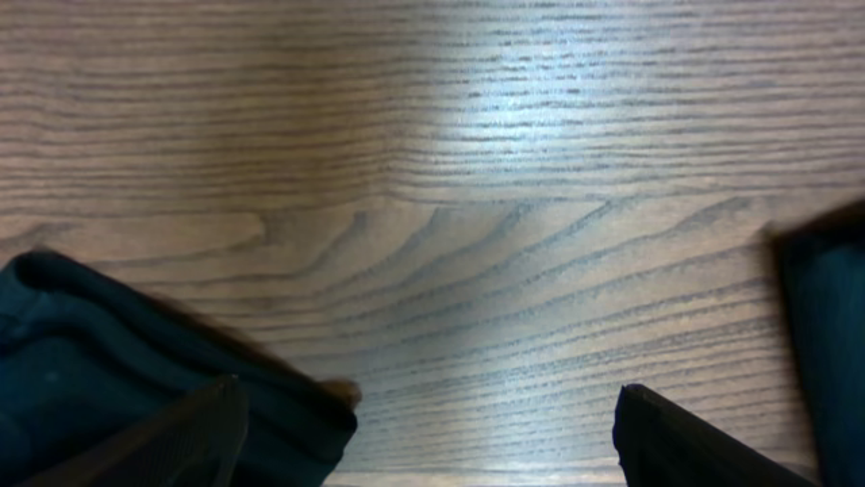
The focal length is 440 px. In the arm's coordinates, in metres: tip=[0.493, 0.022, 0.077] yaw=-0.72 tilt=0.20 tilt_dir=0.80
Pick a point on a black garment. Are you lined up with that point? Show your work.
Black garment: pixel (103, 359)
Spot straight below the gripper: (430, 277)
Gap right in the image: about -0.127 m
Gap up in the image: about -0.031 m
Image right, in the arm's axes = (cos(yaw), sin(yaw)) = (cos(-0.72), sin(-0.72)) = (0.752, -0.659)
Image up, in the arm's axes = (-sin(yaw), cos(yaw)) = (0.659, 0.752)
Move = gap right * image right + gap up * image up = -0.127 * (0.752, -0.659) + (-0.031) * (0.659, 0.752) = (-0.116, 0.060) m
Target = tip + move = (0.493, 0.022) + (-0.116, 0.060) = (0.377, 0.082) m
Distance to move = sqrt((-0.116)^2 + 0.060^2) = 0.131 m
Lined up (within 0.02 m)? 0.131 >= 0.02, so no
